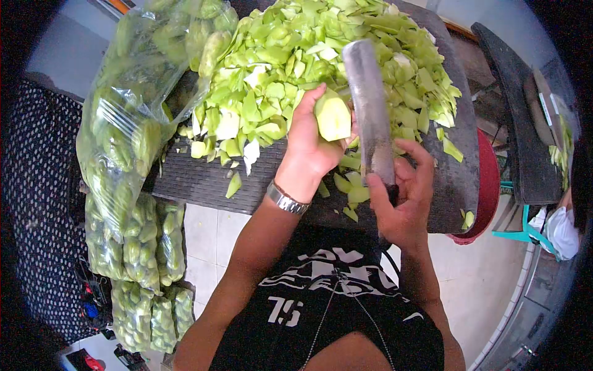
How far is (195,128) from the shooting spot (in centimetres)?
38.6

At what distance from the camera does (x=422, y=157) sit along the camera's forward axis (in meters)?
0.174

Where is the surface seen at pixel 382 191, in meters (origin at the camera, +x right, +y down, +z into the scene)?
(0.104, 0.009, 0.212)

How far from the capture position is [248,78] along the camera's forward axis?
33.3cm

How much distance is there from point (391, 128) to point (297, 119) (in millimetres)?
204

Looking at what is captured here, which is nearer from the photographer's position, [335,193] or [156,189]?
[335,193]

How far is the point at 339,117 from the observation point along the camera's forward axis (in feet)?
0.795

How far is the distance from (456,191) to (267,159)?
42.6 cm

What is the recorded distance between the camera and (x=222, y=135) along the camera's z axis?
38.0 cm

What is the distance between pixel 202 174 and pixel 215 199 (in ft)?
0.211

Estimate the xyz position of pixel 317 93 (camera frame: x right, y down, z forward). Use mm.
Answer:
(32, -131, 255)

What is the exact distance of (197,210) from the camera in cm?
113.3

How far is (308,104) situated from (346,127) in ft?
0.207

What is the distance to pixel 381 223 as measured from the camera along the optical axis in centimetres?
21.2

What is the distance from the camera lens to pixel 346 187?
34.7cm

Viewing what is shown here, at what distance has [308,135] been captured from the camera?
24.9cm

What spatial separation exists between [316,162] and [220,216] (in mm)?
1044

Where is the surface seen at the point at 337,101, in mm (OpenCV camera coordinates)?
(57, -114, 241)

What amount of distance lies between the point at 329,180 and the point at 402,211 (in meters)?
0.170
